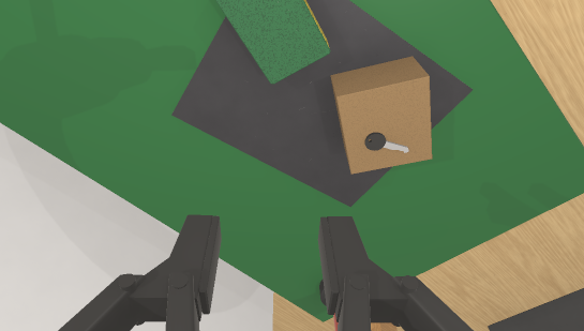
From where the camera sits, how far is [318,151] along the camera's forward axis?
1.540ft

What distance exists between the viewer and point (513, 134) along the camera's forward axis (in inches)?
18.21

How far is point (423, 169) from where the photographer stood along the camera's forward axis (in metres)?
0.495

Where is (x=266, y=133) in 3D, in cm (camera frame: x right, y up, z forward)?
(-3.4, 4.3, 45.0)

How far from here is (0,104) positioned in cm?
41.8

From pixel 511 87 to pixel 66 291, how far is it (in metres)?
0.669

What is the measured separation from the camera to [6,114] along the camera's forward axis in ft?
1.400

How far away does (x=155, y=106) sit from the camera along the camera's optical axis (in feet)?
1.396

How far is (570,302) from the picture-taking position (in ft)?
6.203

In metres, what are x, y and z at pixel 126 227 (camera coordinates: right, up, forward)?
(-0.317, -0.115, 0.679)

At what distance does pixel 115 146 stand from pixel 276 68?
0.252 m

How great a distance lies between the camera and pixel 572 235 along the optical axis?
5.415 feet

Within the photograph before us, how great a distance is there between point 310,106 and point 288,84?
40 mm
